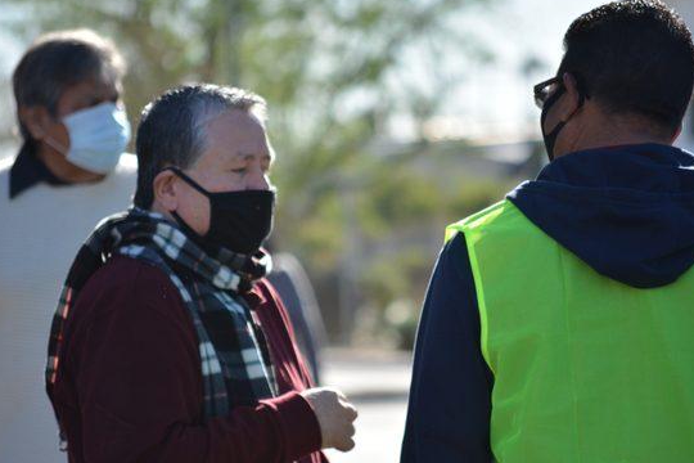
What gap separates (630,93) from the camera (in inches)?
226

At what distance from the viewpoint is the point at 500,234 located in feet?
18.6

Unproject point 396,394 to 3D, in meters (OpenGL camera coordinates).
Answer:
(0.87, -2.87, -52.16)

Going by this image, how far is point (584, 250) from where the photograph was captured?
5510 mm

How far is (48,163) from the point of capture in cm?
868

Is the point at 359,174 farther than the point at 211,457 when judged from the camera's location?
Yes

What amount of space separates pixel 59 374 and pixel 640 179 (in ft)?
4.40

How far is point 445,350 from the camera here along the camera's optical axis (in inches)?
224

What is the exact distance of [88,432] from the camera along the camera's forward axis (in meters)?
5.82

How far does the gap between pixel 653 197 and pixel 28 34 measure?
60.3 meters

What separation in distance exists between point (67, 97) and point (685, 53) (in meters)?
3.30

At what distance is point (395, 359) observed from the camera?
7744 cm

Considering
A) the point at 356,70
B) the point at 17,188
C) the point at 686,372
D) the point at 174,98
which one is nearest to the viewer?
the point at 686,372

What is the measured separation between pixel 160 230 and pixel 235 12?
59.9m

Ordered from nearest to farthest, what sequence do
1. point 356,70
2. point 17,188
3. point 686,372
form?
point 686,372
point 17,188
point 356,70

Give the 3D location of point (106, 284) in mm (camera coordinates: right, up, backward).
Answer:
(-490, -108, -6006)

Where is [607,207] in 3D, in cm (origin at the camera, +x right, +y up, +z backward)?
(49, 4, -554)

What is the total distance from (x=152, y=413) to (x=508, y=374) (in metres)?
0.71

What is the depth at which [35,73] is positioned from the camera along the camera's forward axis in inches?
347

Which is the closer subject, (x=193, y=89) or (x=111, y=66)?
(x=193, y=89)

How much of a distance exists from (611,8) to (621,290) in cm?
62

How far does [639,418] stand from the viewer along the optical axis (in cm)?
546

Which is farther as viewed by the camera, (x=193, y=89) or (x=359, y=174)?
(x=359, y=174)
